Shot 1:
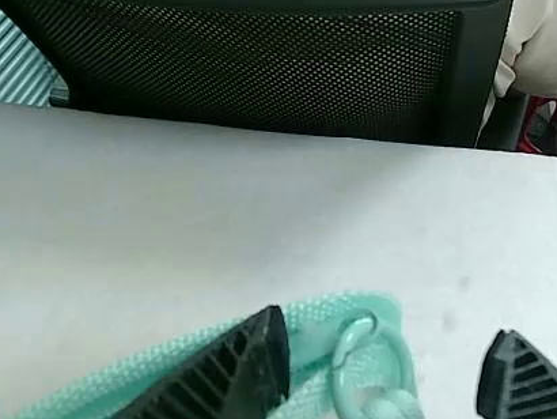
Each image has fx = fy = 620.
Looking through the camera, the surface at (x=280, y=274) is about 303 mm away.
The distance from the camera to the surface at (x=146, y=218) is 320 mm.
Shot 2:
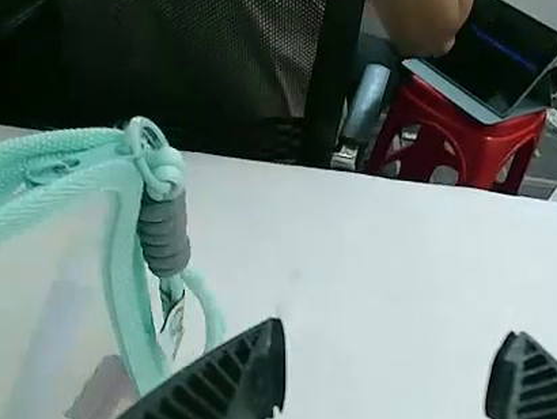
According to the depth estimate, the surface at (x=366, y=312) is 387 mm from the camera.
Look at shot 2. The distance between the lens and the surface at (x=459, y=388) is 354 mm.
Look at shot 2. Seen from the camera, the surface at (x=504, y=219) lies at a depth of 463 mm.
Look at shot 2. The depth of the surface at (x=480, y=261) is 430 mm.
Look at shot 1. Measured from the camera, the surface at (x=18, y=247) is 315 mm away.
